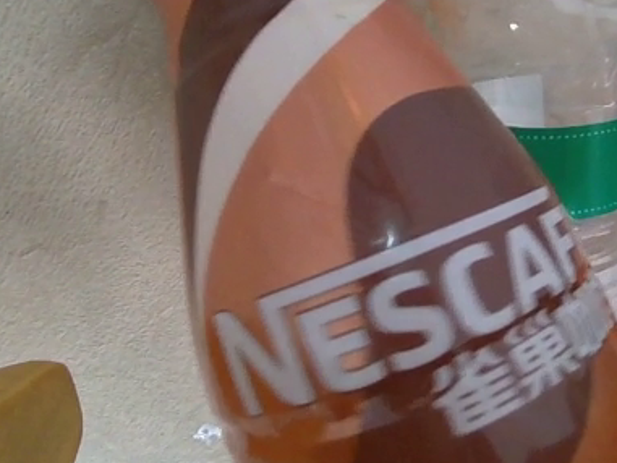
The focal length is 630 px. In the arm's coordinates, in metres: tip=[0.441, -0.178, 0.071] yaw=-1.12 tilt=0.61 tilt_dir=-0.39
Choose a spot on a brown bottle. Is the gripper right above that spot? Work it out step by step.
Brown bottle: at (417, 371)
Going straight down, the gripper lands at: (385, 383)
Error right in the picture ≈ -0.010 m (measured parallel to the ground, though from here the point appears right of the landing spot)
Error up in the picture ≈ 0.012 m
Picture right, in the arm's axes = (cos(yaw), sin(yaw)) = (cos(-1.12), sin(-1.12)) = (0.436, -0.900)
Picture up, in the arm's axes = (-sin(yaw), cos(yaw)) = (0.900, 0.436)
Move = error right × picture right + error up × picture up = -0.010 × (0.436, -0.900) + 0.012 × (0.900, 0.436) = (0.006, 0.014) m
New position = tip + move = (0.441, -0.178) + (0.006, 0.014) = (0.447, -0.164) m
Distance to move = √(0.006² + 0.014²) = 0.015 m
Lined up (within 0.02 m)? 0.015 < 0.02, so yes
